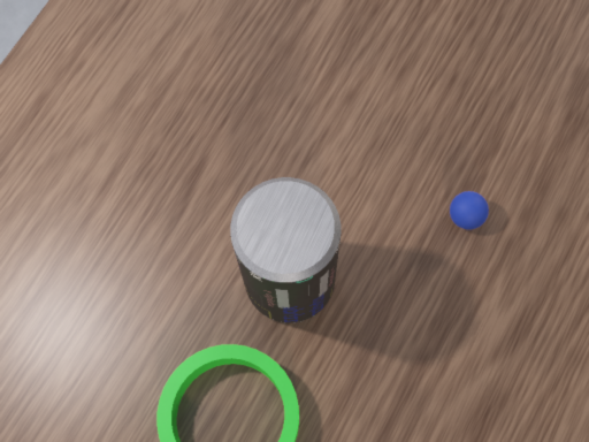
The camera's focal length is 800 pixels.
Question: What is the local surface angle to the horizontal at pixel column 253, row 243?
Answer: 0°

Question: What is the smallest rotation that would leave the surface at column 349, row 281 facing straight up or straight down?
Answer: 0°

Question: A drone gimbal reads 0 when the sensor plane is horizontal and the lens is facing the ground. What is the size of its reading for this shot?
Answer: 19°

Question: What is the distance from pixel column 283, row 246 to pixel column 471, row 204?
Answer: 17.3 cm

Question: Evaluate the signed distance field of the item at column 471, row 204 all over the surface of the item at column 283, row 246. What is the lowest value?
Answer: 9.4 cm

